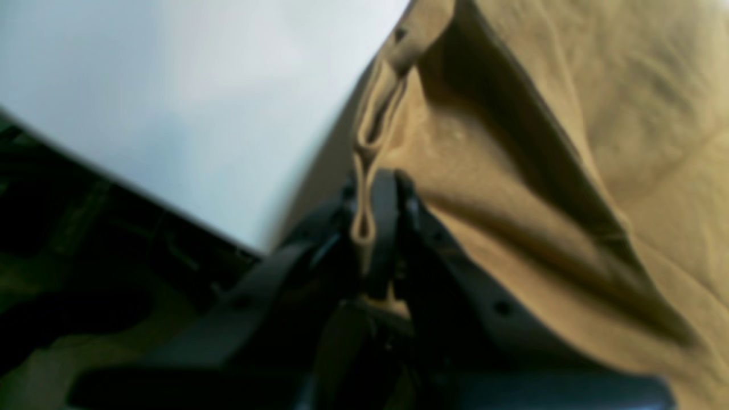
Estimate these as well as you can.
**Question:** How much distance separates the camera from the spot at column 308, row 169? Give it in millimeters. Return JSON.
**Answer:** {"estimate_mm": 144}

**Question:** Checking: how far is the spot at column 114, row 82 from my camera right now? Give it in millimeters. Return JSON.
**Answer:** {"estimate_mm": 130}

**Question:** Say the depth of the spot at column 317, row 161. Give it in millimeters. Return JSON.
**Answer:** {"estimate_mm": 145}

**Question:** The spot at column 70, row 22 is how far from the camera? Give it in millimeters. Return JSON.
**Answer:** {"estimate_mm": 128}

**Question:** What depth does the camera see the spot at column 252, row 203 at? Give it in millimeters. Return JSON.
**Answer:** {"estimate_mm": 140}

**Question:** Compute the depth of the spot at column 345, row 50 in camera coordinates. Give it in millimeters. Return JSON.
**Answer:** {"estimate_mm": 148}

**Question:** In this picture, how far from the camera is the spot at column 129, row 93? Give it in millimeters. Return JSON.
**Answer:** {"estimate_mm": 131}

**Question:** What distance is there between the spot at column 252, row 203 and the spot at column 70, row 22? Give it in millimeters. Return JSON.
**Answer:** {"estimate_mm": 107}

